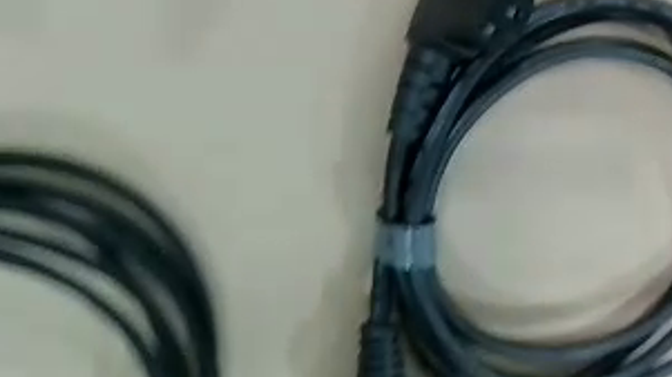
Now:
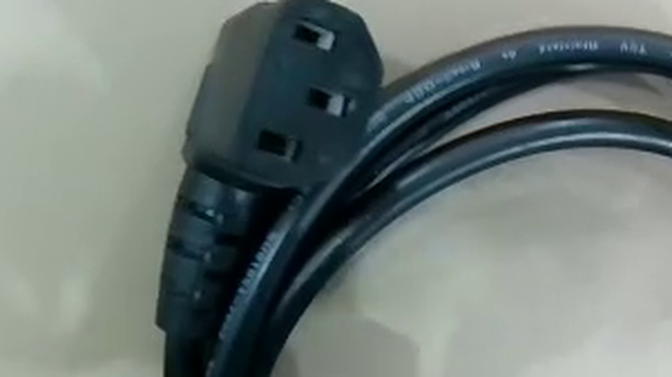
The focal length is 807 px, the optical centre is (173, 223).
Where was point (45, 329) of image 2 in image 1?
[308, 138]
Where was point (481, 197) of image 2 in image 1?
[553, 83]
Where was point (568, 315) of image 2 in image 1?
[598, 161]
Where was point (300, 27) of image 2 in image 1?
out of view
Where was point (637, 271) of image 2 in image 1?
[638, 139]
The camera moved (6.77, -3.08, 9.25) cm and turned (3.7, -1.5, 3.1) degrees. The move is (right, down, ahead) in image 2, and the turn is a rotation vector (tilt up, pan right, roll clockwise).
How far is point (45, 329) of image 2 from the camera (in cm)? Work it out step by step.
Match in image 1: (308, 138)
Lens distortion: small
Corrected for the turn = (308, 138) rotated by (-3.7, 1.5, -3.1) degrees = (326, 182)
Shift in x = 326 - 45 = 281 px
Pixels from centre = 326 - 173 = 153 px
Depth = (focal length · move right - pixels from centre · move ahead) / shift = (807 · 6.77 - 153 · 9.25) / 281 = (5463.39 - 1415.25) / 281 = 4048.14 / 281 = 14.4 cm
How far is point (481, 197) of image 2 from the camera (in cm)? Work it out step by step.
Match in image 1: (553, 83)
Lens distortion: too large to triangulate
Estimated depth ≈ 13.8 cm
